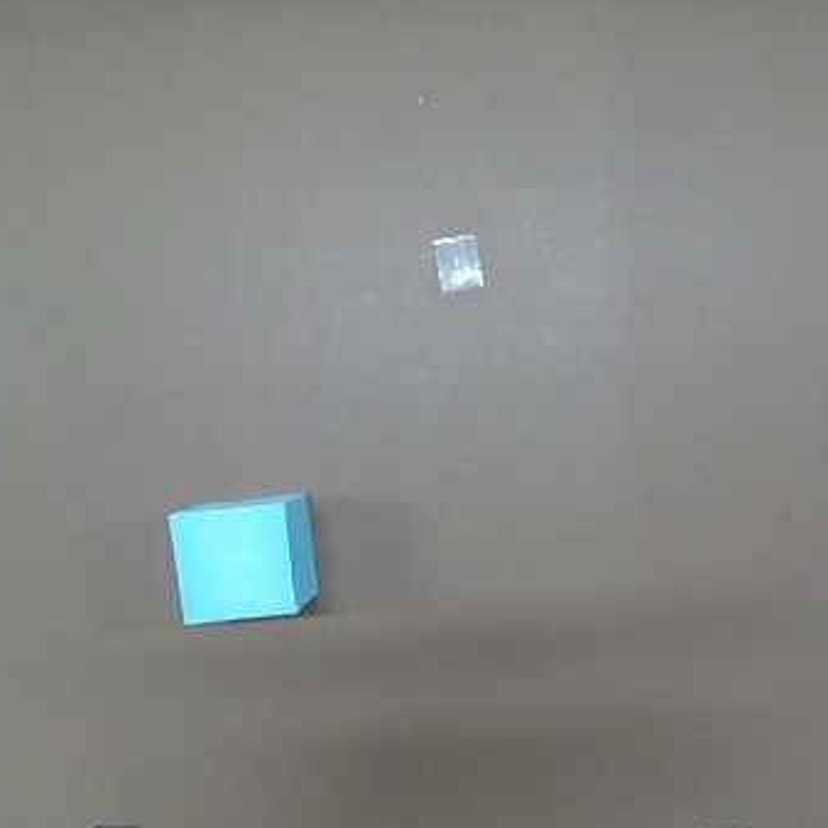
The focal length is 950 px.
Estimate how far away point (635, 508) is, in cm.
55.3
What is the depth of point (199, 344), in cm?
54.4
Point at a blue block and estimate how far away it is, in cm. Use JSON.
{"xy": [241, 554], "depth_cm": 49.4}
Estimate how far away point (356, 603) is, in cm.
56.1
